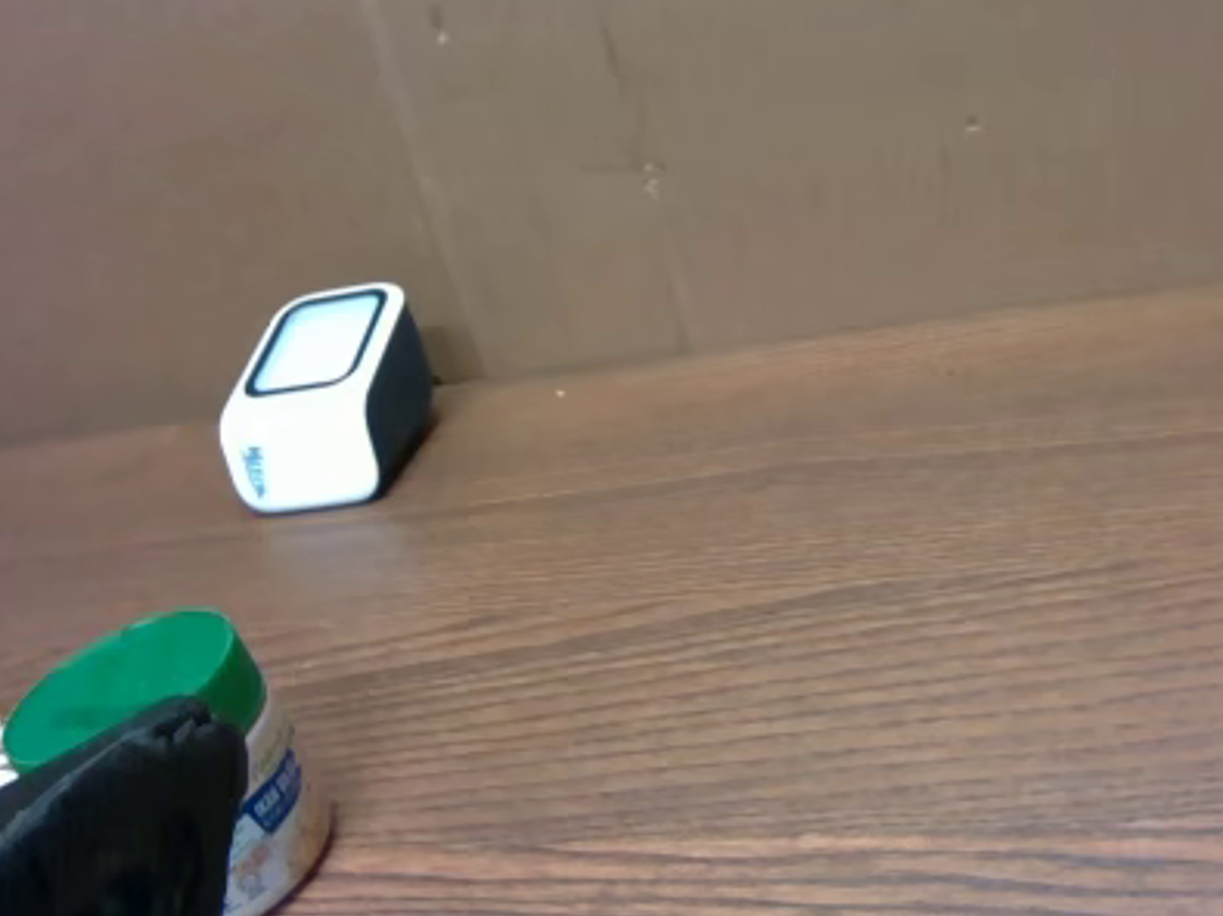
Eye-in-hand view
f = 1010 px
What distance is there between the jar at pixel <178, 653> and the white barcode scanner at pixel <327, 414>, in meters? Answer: around 0.247 metres
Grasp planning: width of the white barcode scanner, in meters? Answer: around 0.115 metres
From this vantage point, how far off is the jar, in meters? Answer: around 0.311 metres
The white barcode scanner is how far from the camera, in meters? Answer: around 0.543 metres
